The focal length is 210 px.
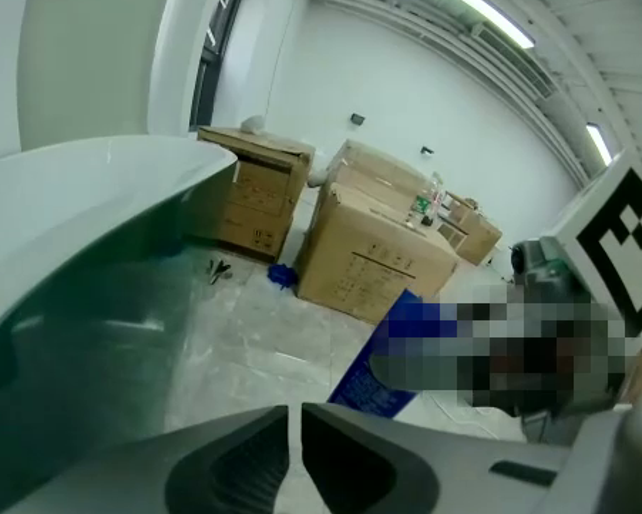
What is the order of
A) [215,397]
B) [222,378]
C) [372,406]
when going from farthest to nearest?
1. [222,378]
2. [215,397]
3. [372,406]

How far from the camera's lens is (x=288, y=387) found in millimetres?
585

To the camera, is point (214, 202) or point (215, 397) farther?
point (215, 397)

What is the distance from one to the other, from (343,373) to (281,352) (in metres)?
0.246

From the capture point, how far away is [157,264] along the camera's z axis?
0.560 ft

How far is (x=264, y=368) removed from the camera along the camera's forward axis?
2.006 ft

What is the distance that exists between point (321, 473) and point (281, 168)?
0.887 meters

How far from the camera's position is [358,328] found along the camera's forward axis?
0.947 meters

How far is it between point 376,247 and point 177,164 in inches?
29.12

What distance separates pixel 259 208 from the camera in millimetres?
916

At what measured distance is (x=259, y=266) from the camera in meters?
1.042

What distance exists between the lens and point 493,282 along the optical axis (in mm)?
2893

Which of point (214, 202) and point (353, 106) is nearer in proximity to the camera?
point (214, 202)

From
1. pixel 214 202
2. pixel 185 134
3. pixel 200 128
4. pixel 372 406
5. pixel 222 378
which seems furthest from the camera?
pixel 185 134

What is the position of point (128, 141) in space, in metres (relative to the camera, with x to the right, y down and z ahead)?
(-0.608, -0.418, 0.531)

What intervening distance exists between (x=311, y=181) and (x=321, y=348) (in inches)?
32.16

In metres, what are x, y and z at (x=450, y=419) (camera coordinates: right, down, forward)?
(0.581, 0.656, 0.696)

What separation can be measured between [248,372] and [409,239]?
720mm

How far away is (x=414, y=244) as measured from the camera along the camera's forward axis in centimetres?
79.1

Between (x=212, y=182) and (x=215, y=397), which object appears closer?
(x=212, y=182)

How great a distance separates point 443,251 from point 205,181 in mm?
829

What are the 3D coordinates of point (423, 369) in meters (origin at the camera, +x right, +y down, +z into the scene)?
(0.057, 0.059, 0.102)

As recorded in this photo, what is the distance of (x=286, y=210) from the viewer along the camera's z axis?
92.1cm
